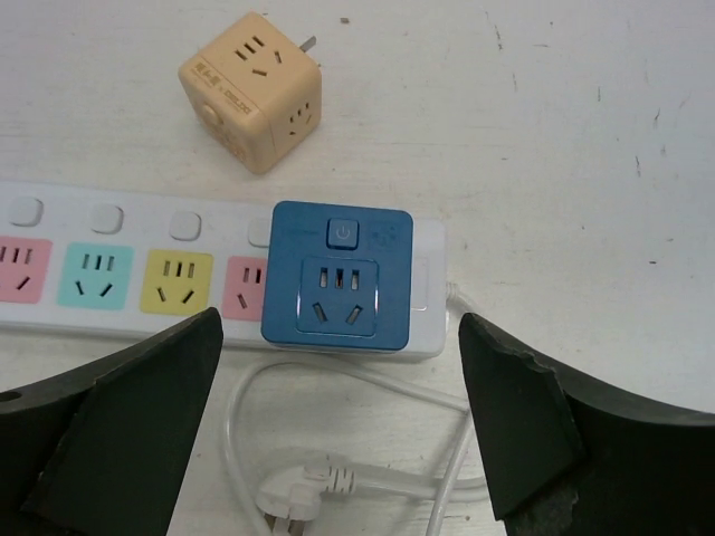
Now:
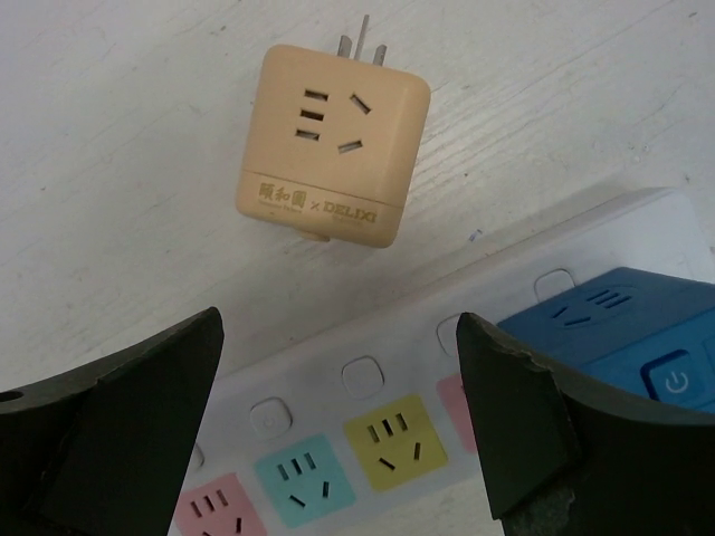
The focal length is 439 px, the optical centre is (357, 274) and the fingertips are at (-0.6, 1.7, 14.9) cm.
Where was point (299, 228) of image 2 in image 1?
[205, 99]
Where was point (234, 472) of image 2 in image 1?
[51, 242]
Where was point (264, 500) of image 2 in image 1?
[56, 274]
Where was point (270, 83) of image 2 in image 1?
[239, 24]
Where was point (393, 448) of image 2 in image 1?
[173, 285]
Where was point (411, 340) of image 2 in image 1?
[232, 222]
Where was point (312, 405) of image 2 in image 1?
[139, 226]
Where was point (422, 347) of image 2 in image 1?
[237, 229]
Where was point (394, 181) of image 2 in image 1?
[275, 105]
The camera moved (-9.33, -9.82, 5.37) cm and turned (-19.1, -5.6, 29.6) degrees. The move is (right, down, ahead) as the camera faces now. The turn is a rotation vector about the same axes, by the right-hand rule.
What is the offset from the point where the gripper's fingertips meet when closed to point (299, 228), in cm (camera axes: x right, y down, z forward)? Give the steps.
In image 1: (205, 99)
Lens distortion: small
Without the rotation = (205, 99) rotated by (19.1, 5.6, -29.6) degrees = (114, 27)
Shift in y = 27 - 228 = -201 px
Pixels from centre = 27 - 274 = -247 px
Depth = (focal length × move down - pixels from centre × move ahead) / shift = (439 × (-9.82) - (-247) × 5.37) / (-201) = (-4310.98 - (-1326.39)) / (-201) = -2984.59 / (-201) = 14.8 cm
Right of the camera = (x - centre x) × depth / focal length = (299 - 357) × 14.8 / 439 = -2.0 cm
Down from the camera = (y - centre y) × depth / focal length = (228 - 274) × 14.8 / 439 = -1.6 cm
From the fingertips = (right, down, depth) - fingertips = (-2.0, -1.6, 14.8) - (-0.6, 1.7, 14.9) = (-1.4, -3.3, -0.1) cm
Between the fingers? no
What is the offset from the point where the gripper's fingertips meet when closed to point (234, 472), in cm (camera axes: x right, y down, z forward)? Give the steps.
In image 1: (51, 242)
Lens distortion: small
Without the rotation = (51, 242) rotated by (19.1, 5.6, -29.6) degrees = (91, 245)
Shift in y = 245 - 472 = -227 px
Pixels from centre = 245 - 274 = -29 px
Depth = (focal length × move down - pixels from centre × move ahead) / shift = (439 × (-9.82) - (-29) × 5.37) / (-227) = (-4310.98 - (-155.73)) / (-227) = -4155.25 / (-227) = 18.3 cm
Right of the camera ≈ -5.2 cm
Down from the camera ≈ 8.4 cm
From the fingertips = (right, down, depth) - fingertips = (-5.2, 8.4, 18.3) - (-0.6, 1.7, 14.9) = (-4.6, 6.7, 3.4) cm
Between the fingers? no
